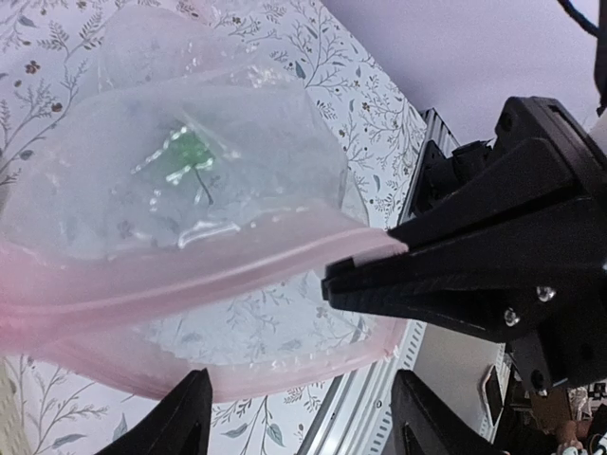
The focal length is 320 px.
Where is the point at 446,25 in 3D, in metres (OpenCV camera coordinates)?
(0.283, -0.386, 0.504)

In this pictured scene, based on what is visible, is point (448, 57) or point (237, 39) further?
point (448, 57)

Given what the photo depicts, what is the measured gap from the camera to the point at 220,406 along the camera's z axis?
26.5 centimetres

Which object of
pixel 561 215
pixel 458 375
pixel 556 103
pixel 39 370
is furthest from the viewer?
pixel 458 375

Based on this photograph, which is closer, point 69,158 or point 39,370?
point 39,370

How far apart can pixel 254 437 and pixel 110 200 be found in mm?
265

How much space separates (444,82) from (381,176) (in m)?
0.33

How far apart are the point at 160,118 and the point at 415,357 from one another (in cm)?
46.5

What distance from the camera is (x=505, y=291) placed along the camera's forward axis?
0.09 m

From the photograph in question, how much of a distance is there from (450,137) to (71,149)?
2.421 ft

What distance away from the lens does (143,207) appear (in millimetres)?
268

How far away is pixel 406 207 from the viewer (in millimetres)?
507

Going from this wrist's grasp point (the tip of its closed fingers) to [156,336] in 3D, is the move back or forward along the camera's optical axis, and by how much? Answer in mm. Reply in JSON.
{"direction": "forward", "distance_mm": 157}

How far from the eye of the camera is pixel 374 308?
0.295 feet

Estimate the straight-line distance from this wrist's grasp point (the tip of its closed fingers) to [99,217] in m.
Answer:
0.23

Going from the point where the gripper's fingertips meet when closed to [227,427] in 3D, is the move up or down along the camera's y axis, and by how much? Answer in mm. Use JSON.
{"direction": "down", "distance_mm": 143}

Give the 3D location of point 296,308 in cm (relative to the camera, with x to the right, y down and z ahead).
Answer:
(-0.4, 9.2, 34.0)

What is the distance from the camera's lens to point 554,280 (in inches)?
2.47

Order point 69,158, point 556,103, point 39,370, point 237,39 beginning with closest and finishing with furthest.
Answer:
1. point 556,103
2. point 39,370
3. point 69,158
4. point 237,39

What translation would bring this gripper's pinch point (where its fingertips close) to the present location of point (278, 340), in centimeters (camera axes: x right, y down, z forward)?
(-2.3, 6.9, 22.5)

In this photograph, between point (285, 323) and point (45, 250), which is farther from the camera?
point (285, 323)

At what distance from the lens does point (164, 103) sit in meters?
0.30

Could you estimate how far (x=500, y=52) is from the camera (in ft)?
1.63

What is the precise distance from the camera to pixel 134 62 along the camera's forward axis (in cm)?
28.9

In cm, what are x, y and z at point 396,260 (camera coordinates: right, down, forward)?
(2.5, 0.9, 8.0)

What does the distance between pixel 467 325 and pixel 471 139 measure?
0.75 metres

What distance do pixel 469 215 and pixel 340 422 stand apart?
35.3cm
